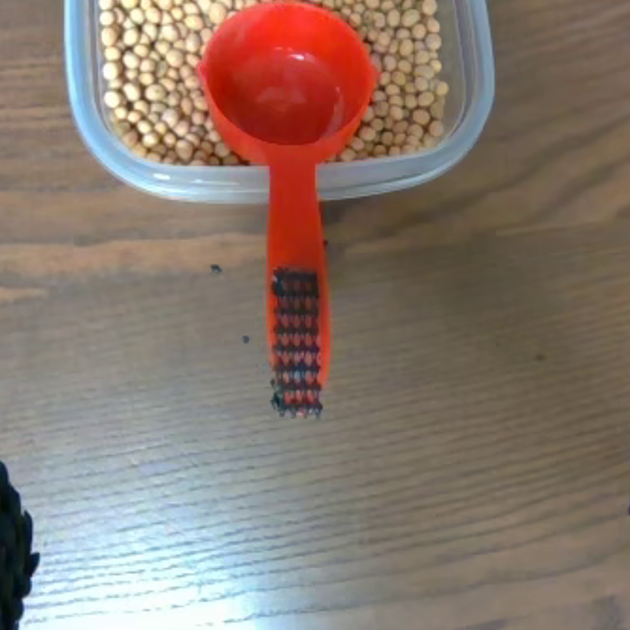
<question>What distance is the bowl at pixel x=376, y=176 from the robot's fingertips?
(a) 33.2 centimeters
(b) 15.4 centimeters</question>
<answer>b</answer>
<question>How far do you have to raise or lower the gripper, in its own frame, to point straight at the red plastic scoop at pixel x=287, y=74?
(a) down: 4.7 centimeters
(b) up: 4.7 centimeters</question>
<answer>b</answer>
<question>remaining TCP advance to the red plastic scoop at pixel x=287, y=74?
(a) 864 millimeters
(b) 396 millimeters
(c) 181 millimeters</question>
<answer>c</answer>
